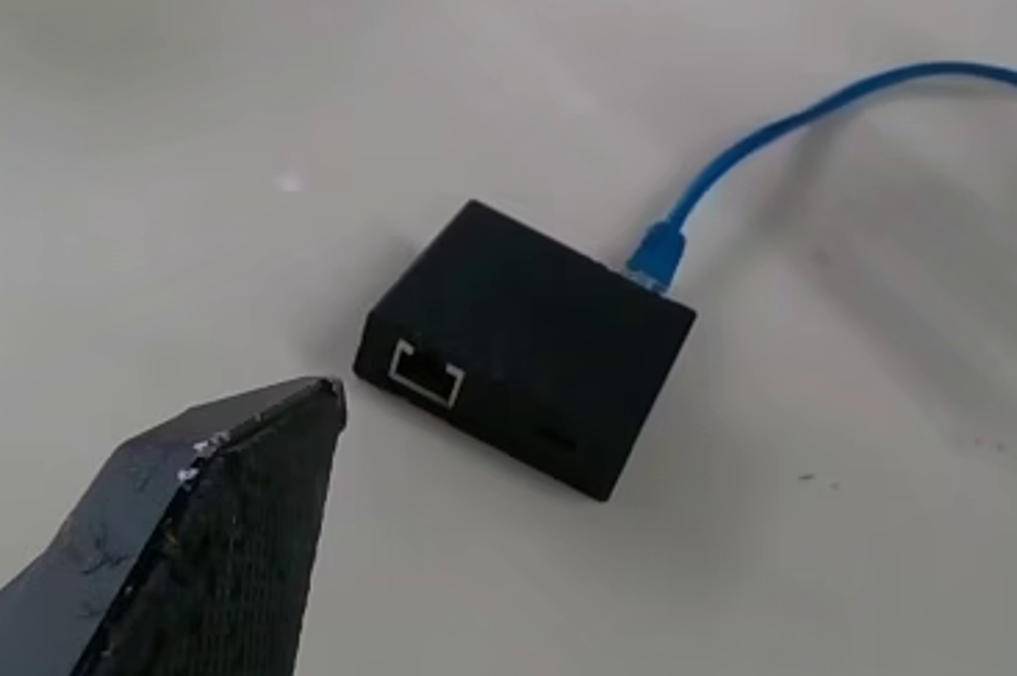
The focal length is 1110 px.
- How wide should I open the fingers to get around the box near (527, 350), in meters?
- I'd put it at 0.054 meters.
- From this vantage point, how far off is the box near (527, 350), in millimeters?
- I'd say 207 millimeters.
